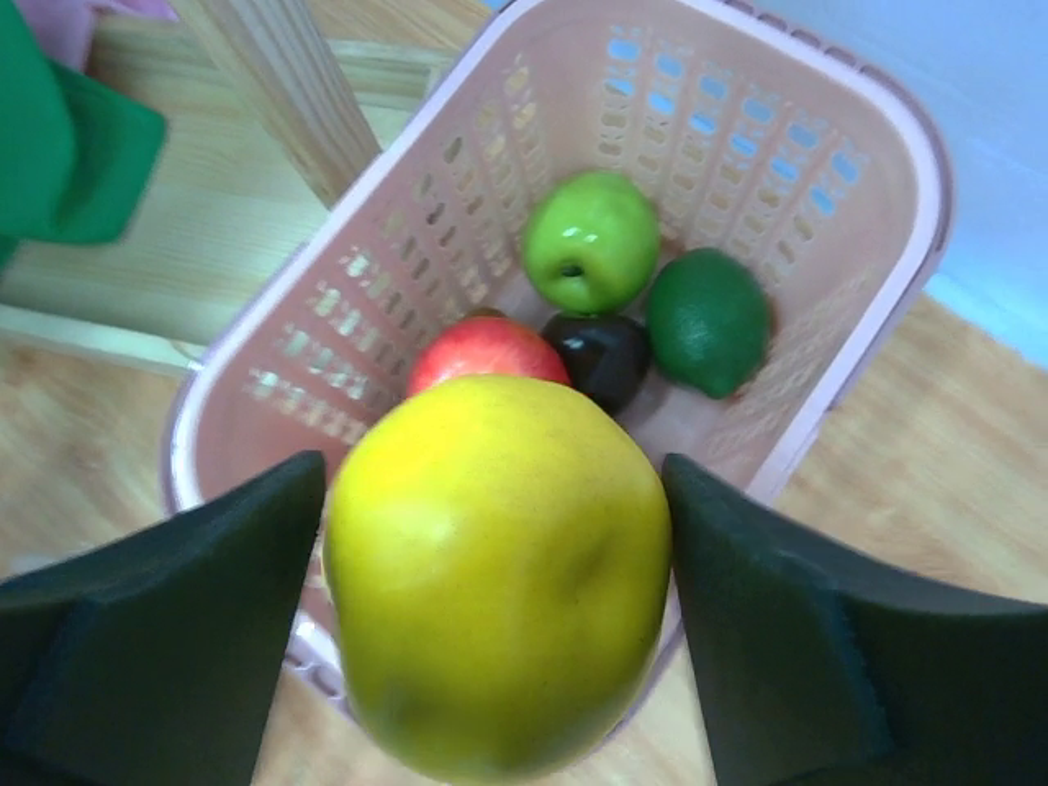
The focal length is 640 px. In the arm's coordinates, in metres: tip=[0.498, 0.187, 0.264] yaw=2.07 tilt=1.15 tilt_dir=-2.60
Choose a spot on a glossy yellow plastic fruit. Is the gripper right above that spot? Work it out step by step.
Glossy yellow plastic fruit: pixel (496, 544)
Going straight down, the gripper lands at: (491, 472)
Offset right in the image: about 0.006 m
Offset up in the image: about -0.018 m
Image right, in the arm's axes = (cos(yaw), sin(yaw)) = (cos(2.07), sin(2.07)) = (-0.479, 0.878)
Image up, in the arm's axes = (-sin(yaw), cos(yaw)) = (-0.878, -0.479)
Move = offset right * image right + offset up * image up = 0.006 * (-0.479, 0.878) + (-0.018) * (-0.878, -0.479) = (0.013, 0.014) m
Goal = tip + move = (0.498, 0.187) + (0.013, 0.014) = (0.511, 0.201) m
Length of the move = sqrt(0.013^2 + 0.014^2) = 0.019 m
Lined up (within 0.02 m)? 0.019 < 0.02, so yes
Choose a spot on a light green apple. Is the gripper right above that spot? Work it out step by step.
Light green apple: pixel (591, 244)
Going straight down, the gripper lands at: (491, 472)
Offset right in the image: about 0.032 m
Offset up in the image: about 0.147 m
Image right, in the arm's axes = (cos(yaw), sin(yaw)) = (cos(2.07), sin(2.07)) = (-0.479, 0.878)
Image up, in the arm's axes = (-sin(yaw), cos(yaw)) = (-0.878, -0.479)
Move = offset right * image right + offset up * image up = 0.032 * (-0.479, 0.878) + 0.147 * (-0.878, -0.479) = (-0.144, -0.042) m
Goal = tip + move = (0.498, 0.187) + (-0.144, -0.042) = (0.354, 0.145) m
Length of the move = sqrt((-0.144)^2 + (-0.042)^2) = 0.150 m
Lined up (within 0.02 m)? 0.150 >= 0.02, so no
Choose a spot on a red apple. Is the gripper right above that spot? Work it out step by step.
Red apple: pixel (478, 344)
Going straight down, the gripper lands at: (491, 472)
Offset right in the image: about -0.022 m
Offset up in the image: about 0.077 m
Image right, in the arm's axes = (cos(yaw), sin(yaw)) = (cos(2.07), sin(2.07)) = (-0.479, 0.878)
Image up, in the arm's axes = (-sin(yaw), cos(yaw)) = (-0.878, -0.479)
Move = offset right * image right + offset up * image up = -0.022 * (-0.479, 0.878) + 0.077 * (-0.878, -0.479) = (-0.057, -0.056) m
Goal = tip + move = (0.498, 0.187) + (-0.057, -0.056) = (0.441, 0.131) m
Length of the move = sqrt((-0.057)^2 + (-0.056)^2) = 0.080 m
Lined up (within 0.02 m)? 0.080 >= 0.02, so no
